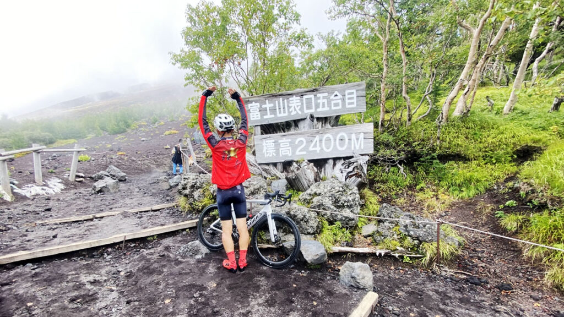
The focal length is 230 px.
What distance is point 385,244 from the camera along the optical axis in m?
4.16

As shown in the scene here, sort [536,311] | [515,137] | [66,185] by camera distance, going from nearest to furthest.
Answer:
[536,311]
[515,137]
[66,185]

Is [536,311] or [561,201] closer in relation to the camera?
[536,311]

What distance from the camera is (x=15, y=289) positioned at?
3084 millimetres

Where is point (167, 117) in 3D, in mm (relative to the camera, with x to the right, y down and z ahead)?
(-30572, -10924, 60500)

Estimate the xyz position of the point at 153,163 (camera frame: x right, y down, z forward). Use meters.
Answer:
(-10.39, 0.38, 18.36)

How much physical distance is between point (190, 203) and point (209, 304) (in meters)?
3.63

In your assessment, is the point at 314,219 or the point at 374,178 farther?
the point at 374,178

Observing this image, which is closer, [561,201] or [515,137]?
[561,201]

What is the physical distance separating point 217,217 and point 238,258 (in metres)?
1.10

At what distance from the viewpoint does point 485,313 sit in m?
2.84

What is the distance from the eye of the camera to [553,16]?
13.4ft

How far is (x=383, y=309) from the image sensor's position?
2.92 m

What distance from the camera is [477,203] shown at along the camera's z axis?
17.1ft

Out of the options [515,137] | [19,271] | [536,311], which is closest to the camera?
[536,311]

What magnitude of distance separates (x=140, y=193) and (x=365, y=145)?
376 inches

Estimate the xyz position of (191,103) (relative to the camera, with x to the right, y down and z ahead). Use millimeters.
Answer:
(-4195, -2553, 10586)

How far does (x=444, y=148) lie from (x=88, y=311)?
341 inches

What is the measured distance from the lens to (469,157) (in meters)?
6.52

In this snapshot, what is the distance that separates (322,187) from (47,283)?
15.9ft

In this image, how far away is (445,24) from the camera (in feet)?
23.6

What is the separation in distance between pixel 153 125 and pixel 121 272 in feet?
167

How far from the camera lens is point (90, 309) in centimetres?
280
